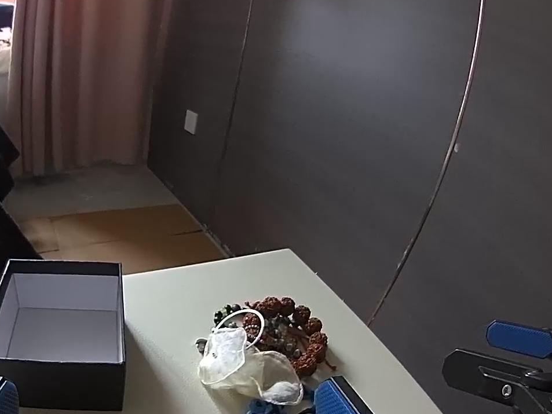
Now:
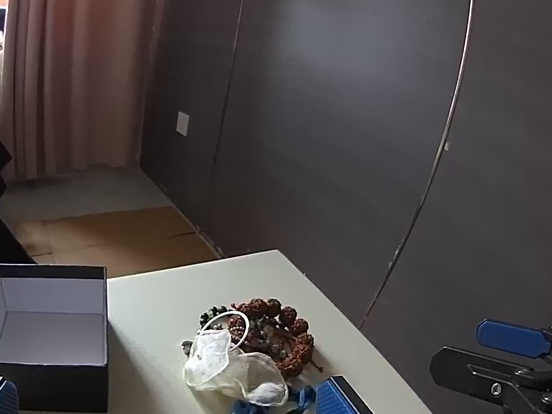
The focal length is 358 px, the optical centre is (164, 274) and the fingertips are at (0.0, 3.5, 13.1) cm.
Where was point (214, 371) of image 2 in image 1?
[230, 370]
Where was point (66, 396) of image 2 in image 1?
[81, 394]
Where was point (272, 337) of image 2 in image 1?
[286, 336]
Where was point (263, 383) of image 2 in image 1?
[279, 382]
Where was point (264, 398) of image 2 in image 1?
[280, 396]
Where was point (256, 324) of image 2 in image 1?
[271, 323]
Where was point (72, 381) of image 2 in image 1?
[88, 379]
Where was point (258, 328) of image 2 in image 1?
[272, 326]
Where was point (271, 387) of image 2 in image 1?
[287, 385]
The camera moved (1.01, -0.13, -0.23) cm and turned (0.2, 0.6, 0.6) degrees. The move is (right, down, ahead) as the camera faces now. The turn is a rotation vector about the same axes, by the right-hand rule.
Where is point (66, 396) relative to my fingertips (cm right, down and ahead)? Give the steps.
In image 1: (81, 394)
Lens distortion: too large to triangulate
Depth ≈ 24.4 cm
Right of the camera ≈ -7.2 cm
Down from the camera ≈ 8.9 cm
From the fingertips = (right, down, depth) - fingertips = (-7.2, 8.9, 24.4) - (0.0, 3.5, 13.1) = (-7.2, 5.4, 11.3) cm
Between the fingers? no
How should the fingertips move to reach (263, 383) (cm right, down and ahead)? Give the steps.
In image 1: (279, 382)
Lens distortion: too large to triangulate
Depth ≈ 27.9 cm
Right of the camera ≈ 8.2 cm
Down from the camera ≈ 9.0 cm
From the fingertips = (right, down, depth) - fingertips = (8.2, 9.0, 27.9) - (0.0, 3.5, 13.1) = (8.2, 5.5, 14.8) cm
Between the fingers? no
